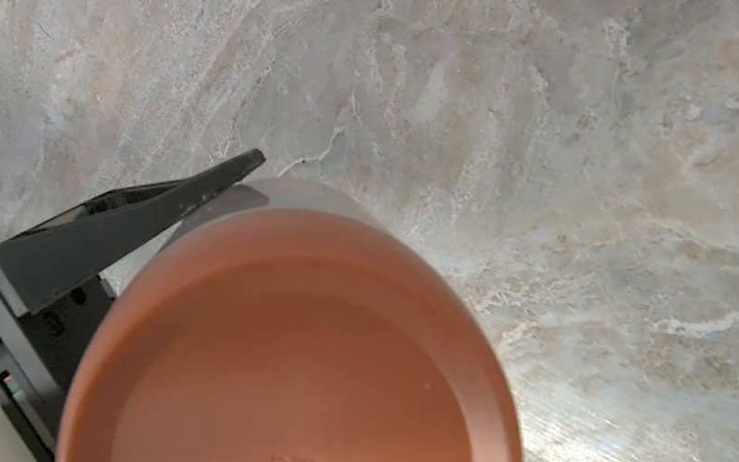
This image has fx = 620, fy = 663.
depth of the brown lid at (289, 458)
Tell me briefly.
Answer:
About 99 millimeters from the camera.
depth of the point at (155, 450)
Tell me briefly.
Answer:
About 97 millimeters from the camera.
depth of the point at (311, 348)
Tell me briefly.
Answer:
About 97 millimeters from the camera.
